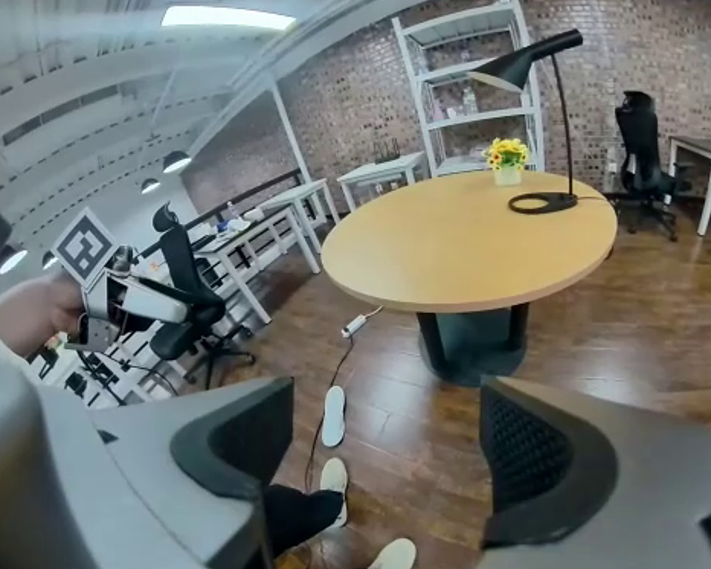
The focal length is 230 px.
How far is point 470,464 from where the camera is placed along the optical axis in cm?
72.9

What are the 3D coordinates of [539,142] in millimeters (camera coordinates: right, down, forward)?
(1576, -1244, 1388)

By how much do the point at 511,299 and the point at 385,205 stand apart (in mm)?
821

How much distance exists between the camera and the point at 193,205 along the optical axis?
5.872 metres

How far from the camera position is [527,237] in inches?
18.74

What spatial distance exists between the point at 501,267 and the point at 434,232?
28.0 centimetres

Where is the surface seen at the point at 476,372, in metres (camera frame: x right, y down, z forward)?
(0.599, 0.461, 1.024)

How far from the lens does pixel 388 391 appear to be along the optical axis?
1162mm

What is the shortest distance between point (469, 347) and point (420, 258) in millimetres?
847

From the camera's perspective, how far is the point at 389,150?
279.9 cm

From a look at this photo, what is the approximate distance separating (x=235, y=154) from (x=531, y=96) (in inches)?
198.98

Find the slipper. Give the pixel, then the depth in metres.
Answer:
[334, 415], 1.124 metres

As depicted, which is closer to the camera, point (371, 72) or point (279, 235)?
point (371, 72)

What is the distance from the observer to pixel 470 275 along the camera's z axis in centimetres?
45.4

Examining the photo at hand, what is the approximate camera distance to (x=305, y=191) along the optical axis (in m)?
2.600

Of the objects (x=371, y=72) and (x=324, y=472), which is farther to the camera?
(x=371, y=72)

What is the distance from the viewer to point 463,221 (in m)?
0.661

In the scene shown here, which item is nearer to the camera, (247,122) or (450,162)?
(450,162)
